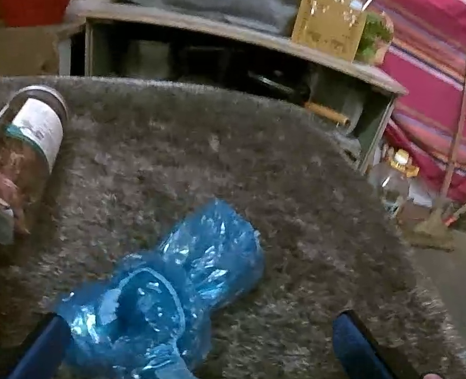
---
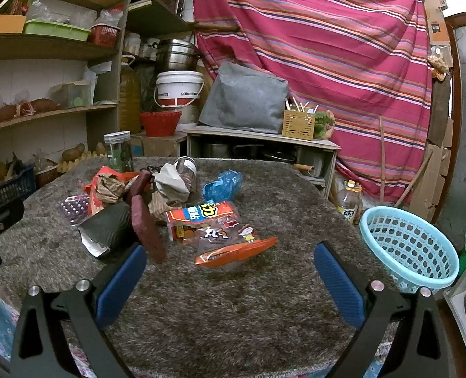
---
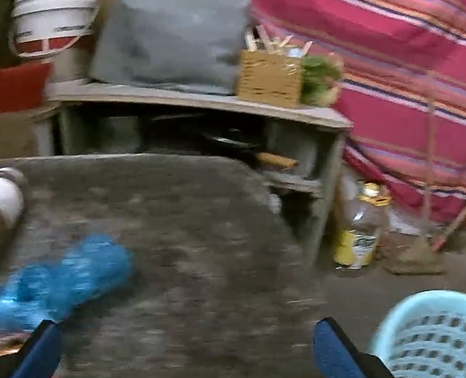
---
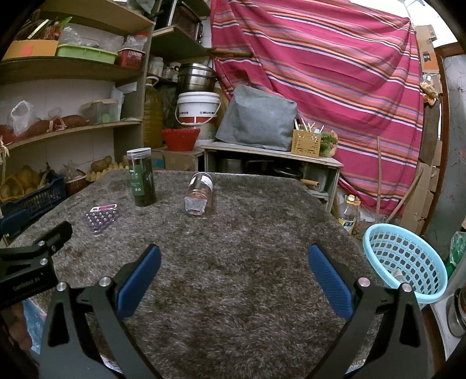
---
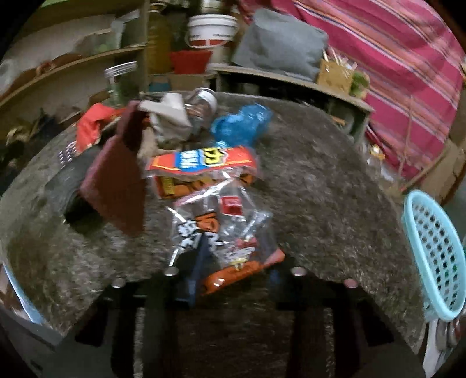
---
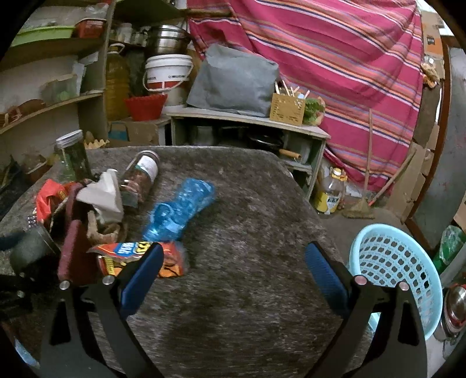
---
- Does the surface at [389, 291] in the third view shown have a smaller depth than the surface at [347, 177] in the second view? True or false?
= True
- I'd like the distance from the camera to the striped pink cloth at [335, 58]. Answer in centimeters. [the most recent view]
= 77.7
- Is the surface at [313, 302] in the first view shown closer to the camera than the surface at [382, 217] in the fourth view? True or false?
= True
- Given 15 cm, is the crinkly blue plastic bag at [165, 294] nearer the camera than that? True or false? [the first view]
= True
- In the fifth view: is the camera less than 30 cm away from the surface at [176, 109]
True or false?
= True
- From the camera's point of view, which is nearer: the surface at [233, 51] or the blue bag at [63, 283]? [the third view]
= blue bag at [63, 283]
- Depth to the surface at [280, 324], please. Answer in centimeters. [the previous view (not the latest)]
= 8.9
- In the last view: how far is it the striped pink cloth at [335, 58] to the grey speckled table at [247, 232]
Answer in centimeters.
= 123.5
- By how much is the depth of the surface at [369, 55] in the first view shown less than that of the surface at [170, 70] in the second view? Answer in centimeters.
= 20.6
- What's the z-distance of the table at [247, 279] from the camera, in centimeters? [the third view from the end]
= 20.8
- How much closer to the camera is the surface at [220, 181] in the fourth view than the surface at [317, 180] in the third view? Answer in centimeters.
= 31.7
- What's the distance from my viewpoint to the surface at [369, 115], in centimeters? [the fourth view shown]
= 97.7
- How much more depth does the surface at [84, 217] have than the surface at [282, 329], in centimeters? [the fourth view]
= 16.1
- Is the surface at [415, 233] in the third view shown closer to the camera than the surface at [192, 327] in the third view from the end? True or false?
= False
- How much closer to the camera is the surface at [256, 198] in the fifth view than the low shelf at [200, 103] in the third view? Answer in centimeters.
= 58.9
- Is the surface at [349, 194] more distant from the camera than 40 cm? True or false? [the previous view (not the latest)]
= False
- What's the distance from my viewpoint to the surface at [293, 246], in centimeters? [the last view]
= 22.0
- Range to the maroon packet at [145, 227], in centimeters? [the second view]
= 20.2
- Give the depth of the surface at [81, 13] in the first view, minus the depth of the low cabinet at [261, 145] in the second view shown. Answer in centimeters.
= -45.7
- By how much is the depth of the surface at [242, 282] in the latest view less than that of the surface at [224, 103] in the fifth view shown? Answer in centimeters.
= 21.6
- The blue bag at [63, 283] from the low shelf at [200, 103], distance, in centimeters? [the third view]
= 63.7
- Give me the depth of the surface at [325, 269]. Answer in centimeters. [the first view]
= 20.3
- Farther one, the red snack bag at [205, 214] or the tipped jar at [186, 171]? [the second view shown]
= tipped jar
